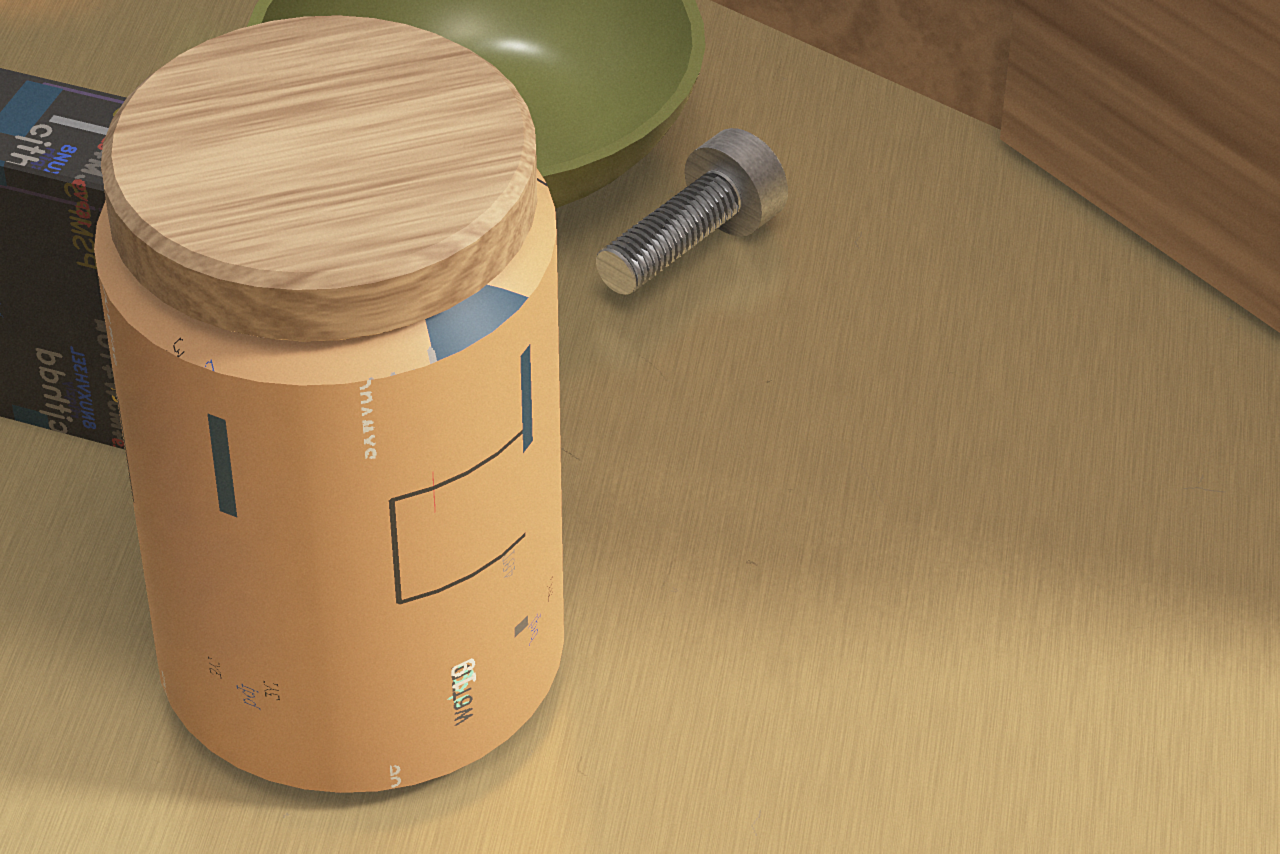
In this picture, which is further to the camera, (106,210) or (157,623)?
(157,623)

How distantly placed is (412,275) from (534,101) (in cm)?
24.0

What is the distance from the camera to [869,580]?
629 mm

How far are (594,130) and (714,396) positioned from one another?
0.299 ft

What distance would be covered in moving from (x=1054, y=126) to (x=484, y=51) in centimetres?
14.0

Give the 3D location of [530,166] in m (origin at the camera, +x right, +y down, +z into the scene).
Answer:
(-0.018, -0.044, 0.521)

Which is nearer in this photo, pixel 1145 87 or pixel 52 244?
pixel 52 244

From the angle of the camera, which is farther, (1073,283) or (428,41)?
(1073,283)

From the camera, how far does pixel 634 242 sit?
0.679m

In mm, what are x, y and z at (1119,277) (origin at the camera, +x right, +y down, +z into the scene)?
(108, -34, 697)

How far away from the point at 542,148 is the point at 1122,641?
19.2 centimetres

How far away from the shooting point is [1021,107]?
71.6cm

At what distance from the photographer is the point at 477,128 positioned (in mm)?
525

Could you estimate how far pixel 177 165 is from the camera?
51.8 centimetres

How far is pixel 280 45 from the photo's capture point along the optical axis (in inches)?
21.34

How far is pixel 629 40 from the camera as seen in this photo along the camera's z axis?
736mm

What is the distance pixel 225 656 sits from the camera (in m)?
0.563
